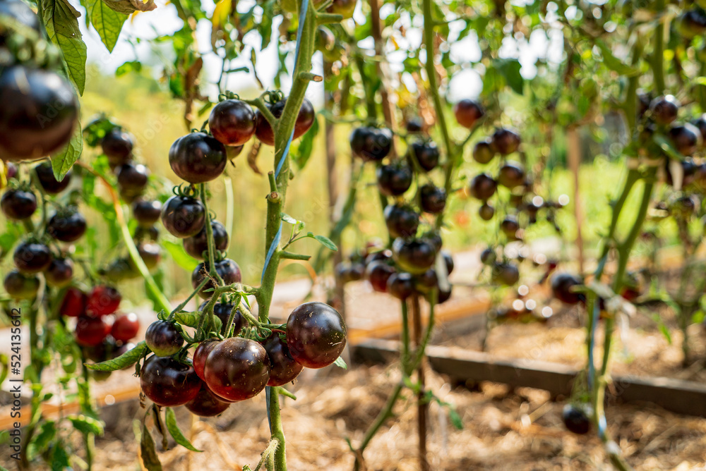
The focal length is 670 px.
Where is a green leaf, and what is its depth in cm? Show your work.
Pixel: (68, 154)
Edge pixels: (55, 178), (80, 123)
Apparent size = sqrt((80 - 55)^2 + (178 - 123)^2) = 60 px
True size ≈ 4.1 cm
Depth = focal length * true size / apparent size = 670 * 4.1 / 60 = 45.8 cm
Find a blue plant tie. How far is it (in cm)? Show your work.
Pixel: (591, 343)
Edge pixels: (589, 390), (596, 297)
Apparent size = sqrt((596 - 589)^2 + (390 - 297)^2) = 93 px
True size ≈ 13.2 cm
Depth = focal length * true size / apparent size = 670 * 13.2 / 93 = 95.1 cm
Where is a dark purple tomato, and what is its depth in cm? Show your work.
Pixel: (315, 334)
Edge pixels: (311, 302), (320, 367)
Apparent size = sqrt((320 - 311)^2 + (367 - 302)^2) = 66 px
True size ≈ 4.5 cm
Depth = focal length * true size / apparent size = 670 * 4.5 / 66 = 45.7 cm
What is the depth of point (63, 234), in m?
0.793
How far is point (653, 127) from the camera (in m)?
0.885
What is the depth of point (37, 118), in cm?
30.1
